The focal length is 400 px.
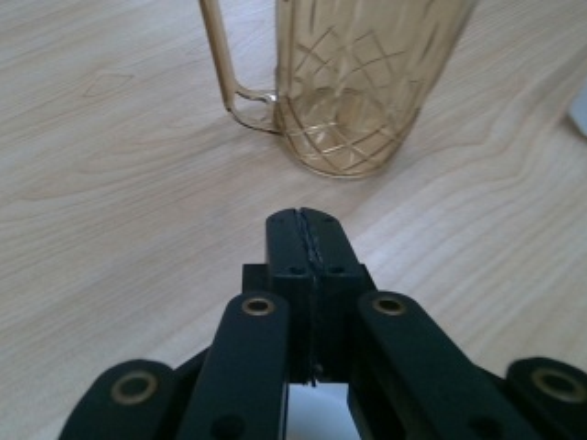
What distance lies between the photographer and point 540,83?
0.262 meters

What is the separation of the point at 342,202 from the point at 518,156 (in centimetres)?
10.5

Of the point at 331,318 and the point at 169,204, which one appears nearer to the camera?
the point at 331,318

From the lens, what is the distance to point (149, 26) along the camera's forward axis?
261 millimetres

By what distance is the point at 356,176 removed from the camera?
0.210m

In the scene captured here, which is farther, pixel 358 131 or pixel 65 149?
pixel 65 149

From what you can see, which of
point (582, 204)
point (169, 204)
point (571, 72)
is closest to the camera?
point (169, 204)

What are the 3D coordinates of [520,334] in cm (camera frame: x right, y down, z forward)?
(9.6, 4.9, 17.8)

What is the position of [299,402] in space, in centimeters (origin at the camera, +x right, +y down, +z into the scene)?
(0.2, 6.9, 15.1)

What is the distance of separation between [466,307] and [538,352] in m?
0.032

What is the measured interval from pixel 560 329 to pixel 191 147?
0.634 feet

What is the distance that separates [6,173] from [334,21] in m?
0.178

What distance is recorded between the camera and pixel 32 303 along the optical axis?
163 millimetres

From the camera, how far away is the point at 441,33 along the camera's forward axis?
14.9 centimetres

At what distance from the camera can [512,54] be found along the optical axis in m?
0.275

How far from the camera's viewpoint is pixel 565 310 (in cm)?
18.6

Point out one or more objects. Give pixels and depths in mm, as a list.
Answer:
- amber mug (345, 83): 164 mm

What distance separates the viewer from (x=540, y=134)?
23.9 cm
